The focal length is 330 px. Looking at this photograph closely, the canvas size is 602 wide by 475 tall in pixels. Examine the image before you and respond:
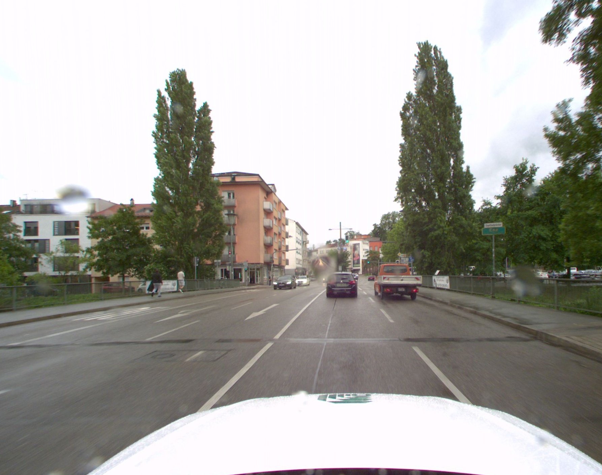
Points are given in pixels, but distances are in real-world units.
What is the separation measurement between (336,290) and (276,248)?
4449 cm

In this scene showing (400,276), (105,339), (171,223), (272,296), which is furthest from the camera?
(171,223)

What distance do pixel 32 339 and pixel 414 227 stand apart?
3488 cm

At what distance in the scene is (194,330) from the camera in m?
8.58

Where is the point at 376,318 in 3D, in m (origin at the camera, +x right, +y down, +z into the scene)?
(2.33, 2.42, 9.52)

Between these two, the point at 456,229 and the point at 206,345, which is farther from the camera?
the point at 456,229

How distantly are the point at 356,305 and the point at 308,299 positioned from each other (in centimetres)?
333

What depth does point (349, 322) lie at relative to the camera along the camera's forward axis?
29.2 feet

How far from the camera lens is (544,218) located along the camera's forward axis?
3512 centimetres

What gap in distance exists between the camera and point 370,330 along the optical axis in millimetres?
7775

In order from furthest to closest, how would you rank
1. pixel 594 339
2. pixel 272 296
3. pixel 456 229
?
pixel 456 229 → pixel 272 296 → pixel 594 339

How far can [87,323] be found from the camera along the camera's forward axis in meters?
10.7

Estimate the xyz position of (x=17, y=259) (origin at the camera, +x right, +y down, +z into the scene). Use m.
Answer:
(-35.54, 3.03, 46.24)

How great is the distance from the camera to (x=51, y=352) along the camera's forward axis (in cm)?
700

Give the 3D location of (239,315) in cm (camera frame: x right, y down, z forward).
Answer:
(-201, 260, 1108)

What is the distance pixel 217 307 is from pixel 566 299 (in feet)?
41.7

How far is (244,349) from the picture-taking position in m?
6.31

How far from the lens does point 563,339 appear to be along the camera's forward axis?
5.79 meters

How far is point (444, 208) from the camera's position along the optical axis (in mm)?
38385

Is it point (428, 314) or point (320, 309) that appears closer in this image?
point (428, 314)

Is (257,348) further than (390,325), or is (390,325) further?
(390,325)

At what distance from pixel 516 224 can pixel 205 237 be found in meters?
39.3

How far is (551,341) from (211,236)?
40845 millimetres
